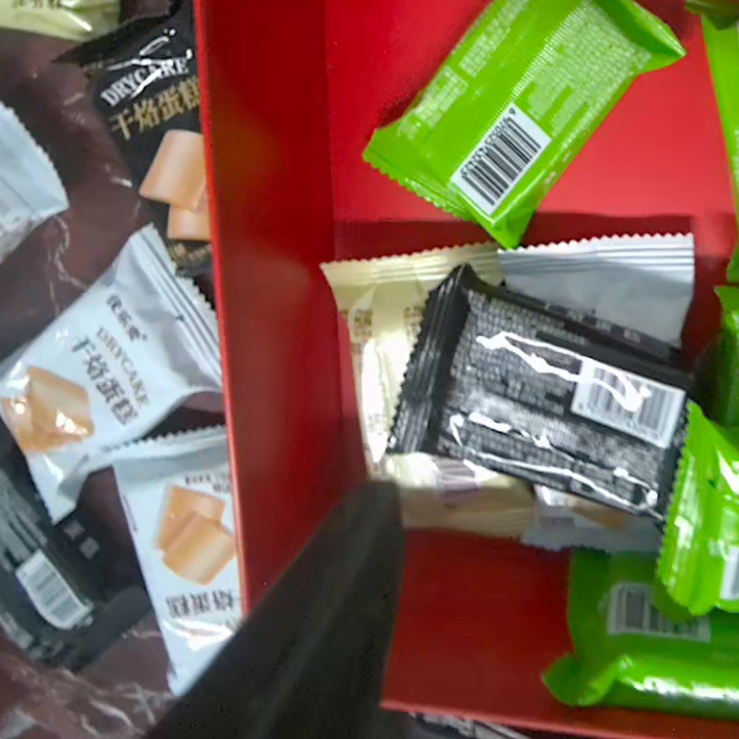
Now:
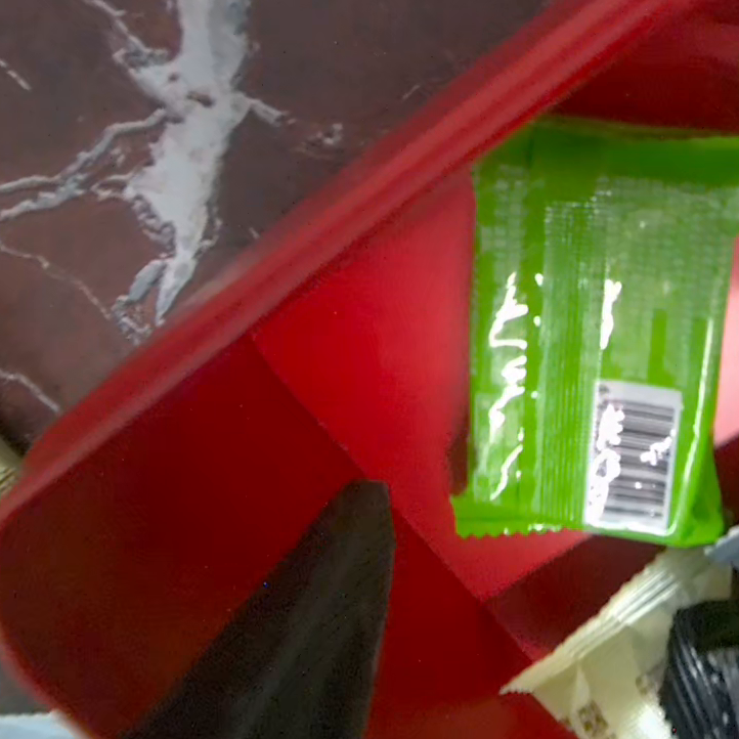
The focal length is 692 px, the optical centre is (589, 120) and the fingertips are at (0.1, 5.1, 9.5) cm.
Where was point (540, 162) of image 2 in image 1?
out of view
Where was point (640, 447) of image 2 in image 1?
[507, 156]
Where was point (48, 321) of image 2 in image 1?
out of view
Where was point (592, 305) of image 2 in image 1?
[538, 58]
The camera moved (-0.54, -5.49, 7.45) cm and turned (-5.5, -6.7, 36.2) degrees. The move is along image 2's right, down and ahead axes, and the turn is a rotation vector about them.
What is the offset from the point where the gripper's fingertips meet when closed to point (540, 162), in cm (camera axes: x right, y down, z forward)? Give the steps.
Match in image 1: out of view, so can't triangulate
Estimated depth ≈ 10.5 cm
Right of the camera = (x − centre x) × depth / focal length = (540 − 589) × 10.5 / 692 = -0.7 cm
Down from the camera = (y − centre y) × depth / focal length = (162 − 120) × 10.5 / 692 = 0.6 cm
Offset = (right, down, depth) − fingertips = (-0.7, 0.6, 10.5) − (0.1, 5.1, 9.5) = (-0.8, -4.5, 1.0) cm
If I closed now, would that point be between the fingertips? no
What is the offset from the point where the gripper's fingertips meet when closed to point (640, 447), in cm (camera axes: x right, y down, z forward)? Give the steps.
Match in image 1: (507, 156)
Lens distortion: small
With the camera's turn undone = (507, 156) rotated by (5.5, 6.7, -36.2) degrees = (600, 110)
Parallax in y = 110 − 447 = -337 px
Pixels from centre = 110 − 120 = -10 px
Depth = (focal length × move down − pixels from centre × move ahead) / parallax = (692 × (-5.49) − (-10) × 7.45) / (-337) = (-3799.08 − (-74.5)) / (-337) = -3724.58 / (-337) = 11.1 cm
Right of the camera ≈ 0.8 cm
Down from the camera ≈ 4.9 cm
Offset = (right, down, depth) − fingertips = (0.8, 4.9, 11.1) − (0.1, 5.1, 9.5) = (0.7, -0.2, 1.6) cm
If I closed now, would that point be between the fingertips? maybe
